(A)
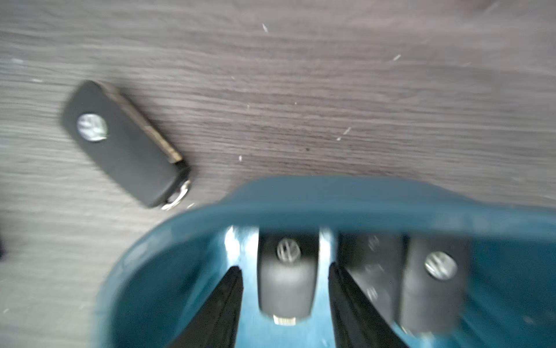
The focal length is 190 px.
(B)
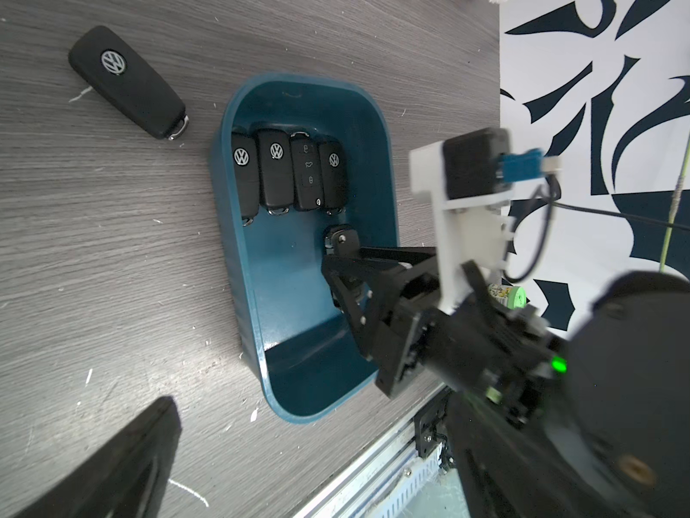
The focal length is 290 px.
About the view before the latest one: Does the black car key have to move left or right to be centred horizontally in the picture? right
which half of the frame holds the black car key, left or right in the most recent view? left
